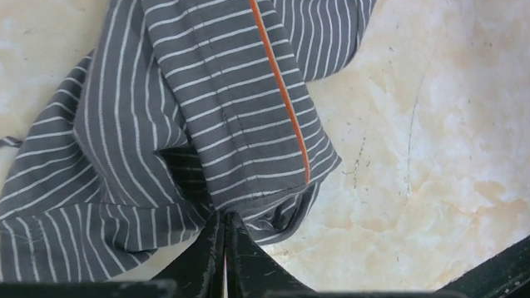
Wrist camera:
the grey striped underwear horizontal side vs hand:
left
